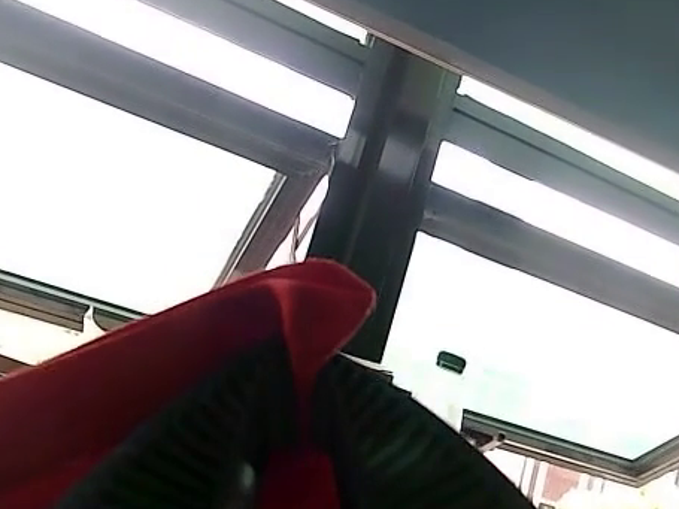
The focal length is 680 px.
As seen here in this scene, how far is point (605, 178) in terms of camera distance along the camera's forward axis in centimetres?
99.3

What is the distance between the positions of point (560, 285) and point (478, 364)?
19.3 cm

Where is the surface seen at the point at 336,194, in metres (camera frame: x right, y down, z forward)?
(-0.004, -0.072, 0.808)

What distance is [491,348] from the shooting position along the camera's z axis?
1.107m

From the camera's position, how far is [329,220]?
2.631ft

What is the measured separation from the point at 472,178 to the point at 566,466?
604 millimetres

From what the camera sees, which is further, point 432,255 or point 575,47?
point 432,255

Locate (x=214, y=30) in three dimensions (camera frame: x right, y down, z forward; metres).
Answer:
(-0.140, -0.250, 0.752)

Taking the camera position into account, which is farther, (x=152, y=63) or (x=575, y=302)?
(x=575, y=302)

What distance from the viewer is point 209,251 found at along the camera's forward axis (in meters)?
0.992

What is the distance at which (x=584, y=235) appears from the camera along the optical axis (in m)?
1.020

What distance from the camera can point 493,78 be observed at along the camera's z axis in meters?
0.548

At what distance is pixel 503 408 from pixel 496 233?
35.6 cm

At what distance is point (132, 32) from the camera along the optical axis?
0.760 metres

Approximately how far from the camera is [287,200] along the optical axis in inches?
34.75

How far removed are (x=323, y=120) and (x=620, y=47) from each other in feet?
1.258

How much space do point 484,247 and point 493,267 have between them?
5.7 cm

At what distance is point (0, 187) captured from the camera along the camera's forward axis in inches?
36.07

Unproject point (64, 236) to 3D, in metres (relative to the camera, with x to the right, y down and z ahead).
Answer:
(-0.393, -0.026, 0.969)

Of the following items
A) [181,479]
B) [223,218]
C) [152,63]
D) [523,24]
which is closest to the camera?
[181,479]

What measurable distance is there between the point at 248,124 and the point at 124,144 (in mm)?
188

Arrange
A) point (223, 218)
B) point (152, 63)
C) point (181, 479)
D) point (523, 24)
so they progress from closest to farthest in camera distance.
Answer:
point (181, 479), point (523, 24), point (152, 63), point (223, 218)

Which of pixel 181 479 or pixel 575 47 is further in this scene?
pixel 575 47
